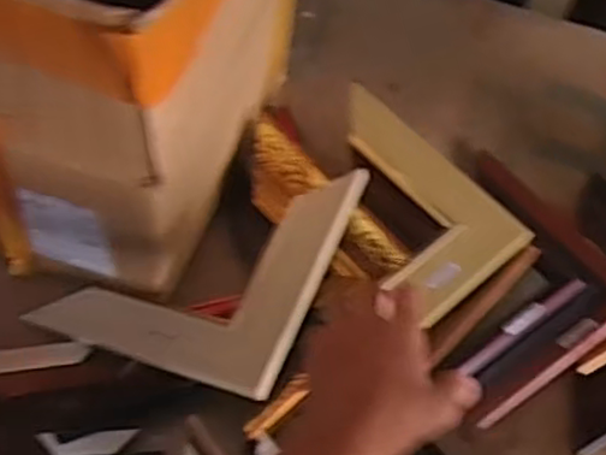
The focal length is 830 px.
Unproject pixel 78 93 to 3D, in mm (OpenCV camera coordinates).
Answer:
(-127, -76, 471)

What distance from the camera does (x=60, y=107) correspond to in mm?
488

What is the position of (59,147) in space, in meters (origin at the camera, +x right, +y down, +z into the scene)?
(-0.151, -0.050, 0.515)

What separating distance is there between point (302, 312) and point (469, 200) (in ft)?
0.580

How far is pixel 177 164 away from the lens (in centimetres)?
53.2

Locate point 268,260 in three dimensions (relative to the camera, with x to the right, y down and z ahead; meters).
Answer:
(-0.026, 0.025, 0.618)

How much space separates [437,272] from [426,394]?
0.573 feet

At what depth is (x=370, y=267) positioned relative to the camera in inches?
26.13

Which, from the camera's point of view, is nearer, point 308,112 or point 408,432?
point 408,432

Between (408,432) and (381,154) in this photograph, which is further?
(381,154)

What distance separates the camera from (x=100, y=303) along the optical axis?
1.977ft

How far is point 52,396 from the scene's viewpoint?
596mm

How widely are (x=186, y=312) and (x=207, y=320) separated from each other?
0.072 ft

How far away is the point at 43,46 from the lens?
445 millimetres

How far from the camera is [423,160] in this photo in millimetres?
691

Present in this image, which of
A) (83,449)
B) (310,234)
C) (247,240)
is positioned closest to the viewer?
(83,449)

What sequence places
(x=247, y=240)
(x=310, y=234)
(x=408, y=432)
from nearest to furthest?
1. (x=408, y=432)
2. (x=310, y=234)
3. (x=247, y=240)

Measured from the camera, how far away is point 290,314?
0.601 m

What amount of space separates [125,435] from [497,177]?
0.409 m

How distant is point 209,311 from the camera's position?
62.8cm

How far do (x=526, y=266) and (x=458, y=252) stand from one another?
60 millimetres

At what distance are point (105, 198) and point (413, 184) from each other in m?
0.261

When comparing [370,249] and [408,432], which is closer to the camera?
[408,432]
